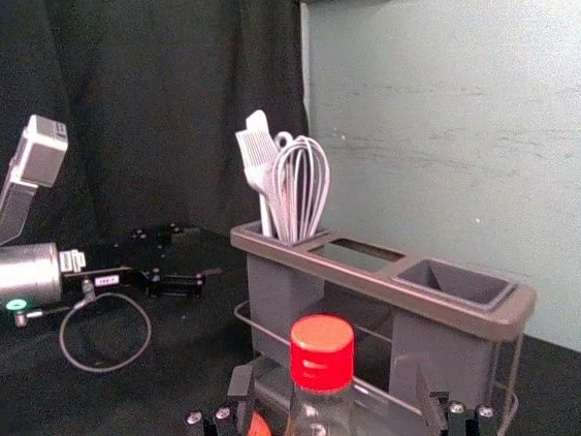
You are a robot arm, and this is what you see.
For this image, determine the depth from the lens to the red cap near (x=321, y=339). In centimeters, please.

Roughly 18.1 centimeters.

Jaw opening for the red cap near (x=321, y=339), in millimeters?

Close to 27 millimeters.

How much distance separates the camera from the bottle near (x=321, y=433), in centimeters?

Roughly 18.1 centimeters from the viewpoint.

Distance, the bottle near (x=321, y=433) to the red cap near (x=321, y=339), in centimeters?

roughly 4.3 centimeters

